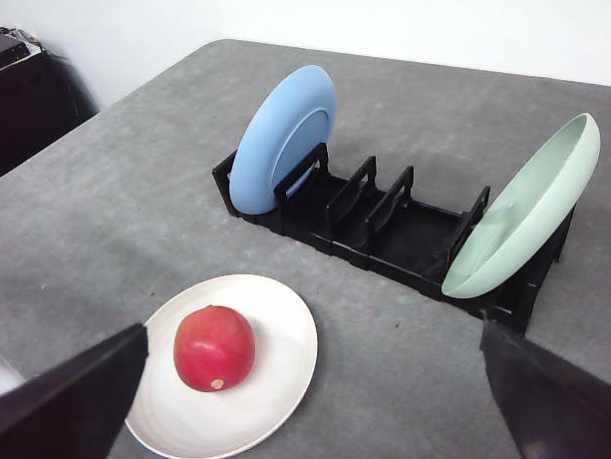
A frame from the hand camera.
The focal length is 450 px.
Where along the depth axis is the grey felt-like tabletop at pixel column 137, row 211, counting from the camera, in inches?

It's about 27.0 inches away.

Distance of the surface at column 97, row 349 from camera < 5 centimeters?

No.

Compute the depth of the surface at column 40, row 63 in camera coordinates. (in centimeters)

154.4 centimeters, roughly.

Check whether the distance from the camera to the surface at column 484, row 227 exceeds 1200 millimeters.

No.

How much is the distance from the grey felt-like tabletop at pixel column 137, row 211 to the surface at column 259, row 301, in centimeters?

Just about 28.9 centimeters.

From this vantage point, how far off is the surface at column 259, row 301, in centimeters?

50.9 centimeters or so.

